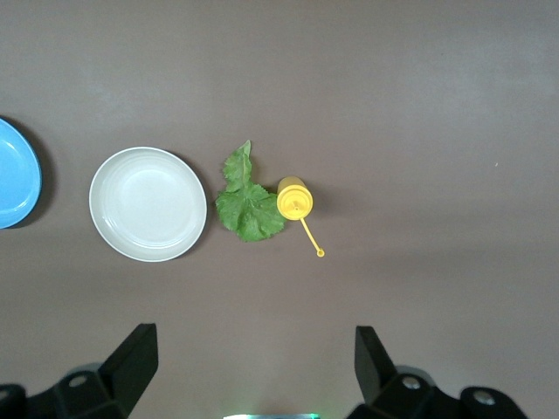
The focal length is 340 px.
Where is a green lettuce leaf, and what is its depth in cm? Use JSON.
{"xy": [247, 209], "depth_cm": 57.8}
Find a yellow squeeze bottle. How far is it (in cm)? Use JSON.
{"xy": [293, 195], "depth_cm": 44.1}
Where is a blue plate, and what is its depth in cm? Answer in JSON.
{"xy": [20, 169], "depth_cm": 57.1}
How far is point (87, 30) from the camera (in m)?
0.535
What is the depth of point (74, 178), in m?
0.583
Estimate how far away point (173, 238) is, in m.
0.596
